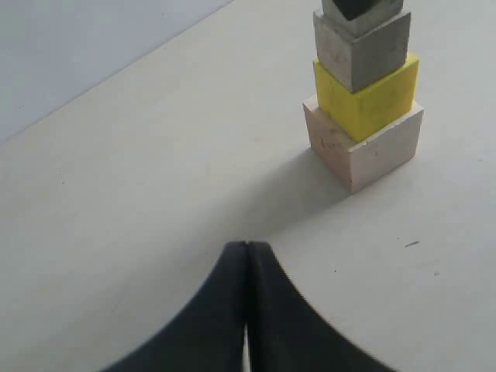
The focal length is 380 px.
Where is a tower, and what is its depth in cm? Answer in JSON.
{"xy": [364, 148], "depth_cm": 34.8}
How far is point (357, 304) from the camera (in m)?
0.348
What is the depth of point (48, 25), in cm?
52.4
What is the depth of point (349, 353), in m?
0.064
